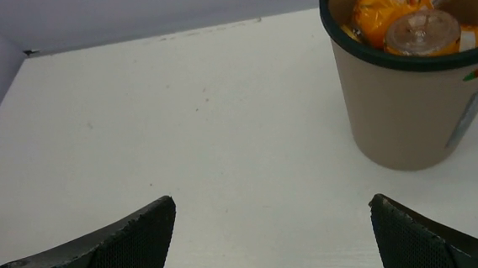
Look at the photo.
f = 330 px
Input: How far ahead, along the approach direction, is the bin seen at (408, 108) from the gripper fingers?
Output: about 0.159m
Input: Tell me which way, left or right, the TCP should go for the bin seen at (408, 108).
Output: right
